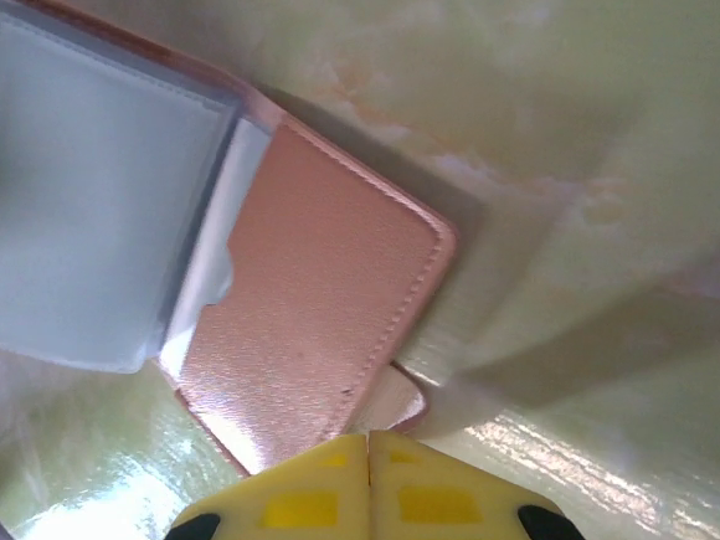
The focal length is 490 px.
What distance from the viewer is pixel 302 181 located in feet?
0.424

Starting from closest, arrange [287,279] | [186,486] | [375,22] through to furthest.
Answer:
[375,22], [287,279], [186,486]

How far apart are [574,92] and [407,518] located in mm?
84

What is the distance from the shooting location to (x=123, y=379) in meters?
0.192

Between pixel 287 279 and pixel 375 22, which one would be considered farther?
pixel 287 279

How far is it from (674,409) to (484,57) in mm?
82

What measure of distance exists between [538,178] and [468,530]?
71 millimetres

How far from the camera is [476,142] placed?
108 millimetres

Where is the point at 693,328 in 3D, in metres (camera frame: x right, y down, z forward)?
(0.063, 0.011, 0.091)

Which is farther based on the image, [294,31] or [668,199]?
[294,31]

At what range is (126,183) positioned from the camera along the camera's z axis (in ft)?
0.454

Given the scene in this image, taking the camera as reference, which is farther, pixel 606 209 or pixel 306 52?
pixel 306 52

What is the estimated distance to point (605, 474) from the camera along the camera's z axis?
0.338 ft

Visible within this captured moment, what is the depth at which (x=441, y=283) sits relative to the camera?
116mm

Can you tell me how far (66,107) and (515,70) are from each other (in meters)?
0.113

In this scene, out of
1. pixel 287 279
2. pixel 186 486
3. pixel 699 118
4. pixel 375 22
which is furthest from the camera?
pixel 186 486

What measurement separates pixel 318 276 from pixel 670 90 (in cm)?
8.8

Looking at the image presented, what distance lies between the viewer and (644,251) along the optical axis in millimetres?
94

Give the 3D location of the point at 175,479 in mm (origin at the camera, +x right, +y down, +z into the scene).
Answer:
(-70, 80, 183)

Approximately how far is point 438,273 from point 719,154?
58 millimetres

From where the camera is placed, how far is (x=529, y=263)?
10.5 centimetres

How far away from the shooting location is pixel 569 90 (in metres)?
0.097

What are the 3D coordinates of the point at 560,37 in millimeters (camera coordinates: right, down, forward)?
(40, -47, 96)
